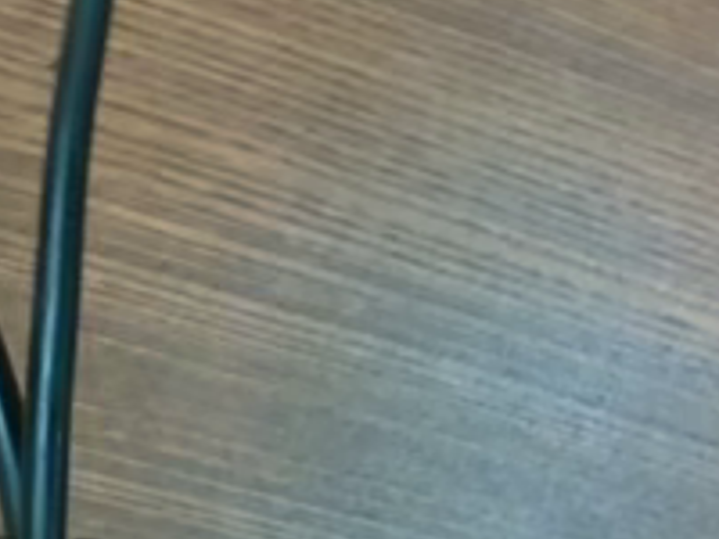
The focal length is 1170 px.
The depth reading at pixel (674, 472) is 301mm.
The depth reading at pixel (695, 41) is 284mm.
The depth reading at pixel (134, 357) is 243mm.
